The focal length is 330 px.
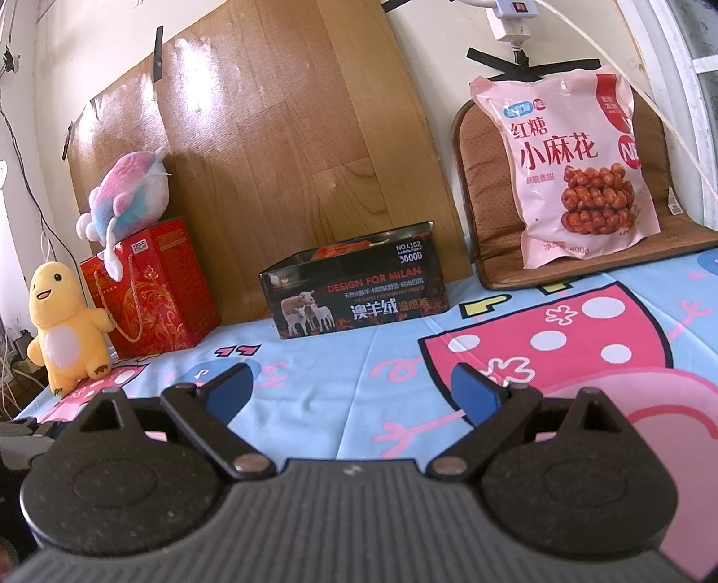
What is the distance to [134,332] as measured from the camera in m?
0.47

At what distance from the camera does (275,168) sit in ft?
1.47

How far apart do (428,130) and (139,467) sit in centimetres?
43.3

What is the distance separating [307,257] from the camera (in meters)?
0.47

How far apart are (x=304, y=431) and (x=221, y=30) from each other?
22.13 inches

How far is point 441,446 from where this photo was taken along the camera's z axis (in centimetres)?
15.6

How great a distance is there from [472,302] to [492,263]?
0.350 ft

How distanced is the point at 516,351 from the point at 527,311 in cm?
6.3

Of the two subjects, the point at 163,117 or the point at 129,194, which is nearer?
the point at 129,194

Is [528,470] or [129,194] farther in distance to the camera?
[129,194]

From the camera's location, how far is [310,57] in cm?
37.4

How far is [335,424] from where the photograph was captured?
0.665 feet

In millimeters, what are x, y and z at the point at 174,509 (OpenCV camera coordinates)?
(-30, 38, 41)

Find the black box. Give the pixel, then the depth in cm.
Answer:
[357, 287], 33.8 cm

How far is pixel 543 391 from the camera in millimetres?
163

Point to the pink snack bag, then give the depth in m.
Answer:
(572, 166), 0.281 m

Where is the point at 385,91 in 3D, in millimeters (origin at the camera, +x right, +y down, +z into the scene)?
(45, -250, 374)

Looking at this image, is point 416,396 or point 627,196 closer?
point 416,396

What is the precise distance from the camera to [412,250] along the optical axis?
0.31 meters
